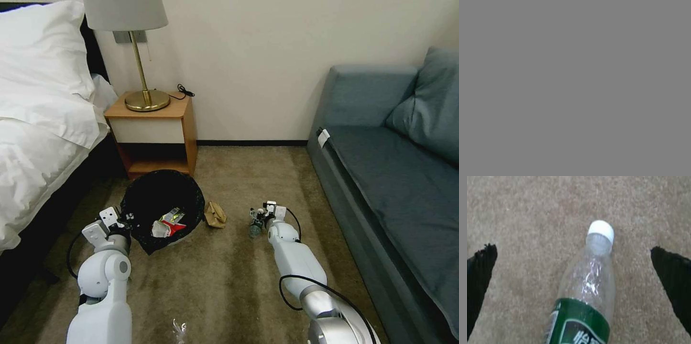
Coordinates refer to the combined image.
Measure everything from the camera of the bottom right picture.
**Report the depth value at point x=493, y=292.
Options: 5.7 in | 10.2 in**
10.2 in

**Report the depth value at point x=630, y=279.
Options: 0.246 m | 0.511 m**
0.246 m

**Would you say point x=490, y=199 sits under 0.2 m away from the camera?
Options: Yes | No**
No

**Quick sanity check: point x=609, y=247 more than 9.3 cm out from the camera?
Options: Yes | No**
Yes

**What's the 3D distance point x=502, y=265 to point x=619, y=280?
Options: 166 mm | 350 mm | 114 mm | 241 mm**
166 mm

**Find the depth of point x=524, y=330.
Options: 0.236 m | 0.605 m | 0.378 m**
0.236 m

